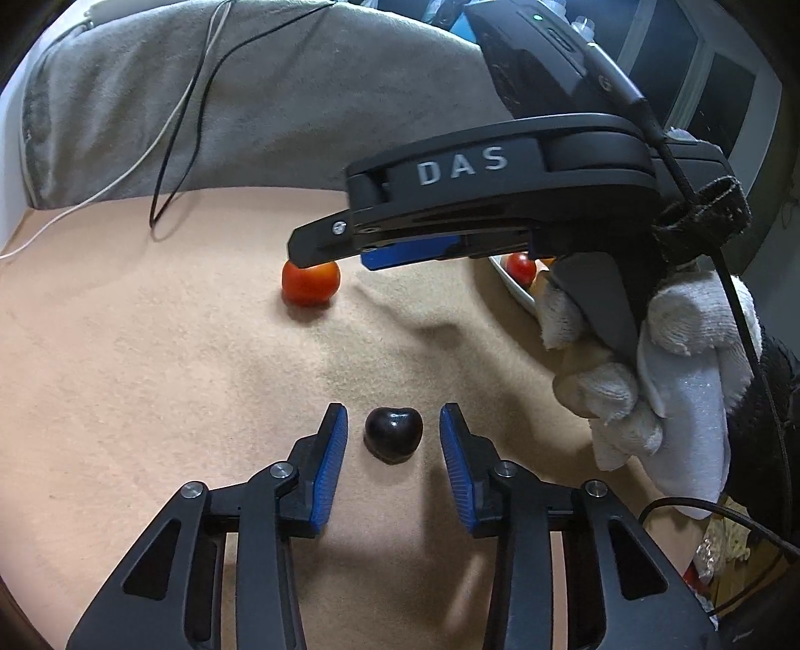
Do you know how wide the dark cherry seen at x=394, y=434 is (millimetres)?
24 mm.
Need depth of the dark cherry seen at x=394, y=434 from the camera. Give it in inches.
4.7 in.
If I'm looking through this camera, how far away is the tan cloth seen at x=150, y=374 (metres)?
0.113 m.
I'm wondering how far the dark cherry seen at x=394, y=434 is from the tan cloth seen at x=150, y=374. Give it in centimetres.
11.9 cm.
